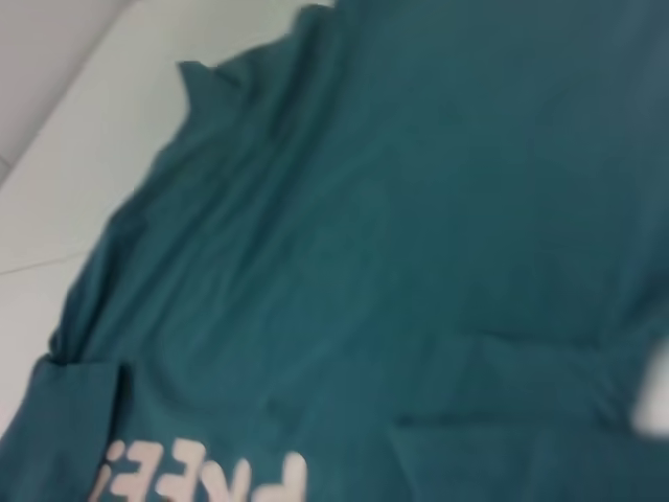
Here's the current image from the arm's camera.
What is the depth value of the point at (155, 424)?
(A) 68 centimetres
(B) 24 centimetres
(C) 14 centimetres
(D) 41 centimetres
D
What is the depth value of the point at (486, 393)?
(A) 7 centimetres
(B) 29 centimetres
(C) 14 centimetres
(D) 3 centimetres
B
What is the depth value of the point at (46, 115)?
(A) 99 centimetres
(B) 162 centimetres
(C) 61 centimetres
A
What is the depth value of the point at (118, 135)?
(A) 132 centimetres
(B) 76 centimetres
B
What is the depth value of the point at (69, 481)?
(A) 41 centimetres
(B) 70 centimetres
A
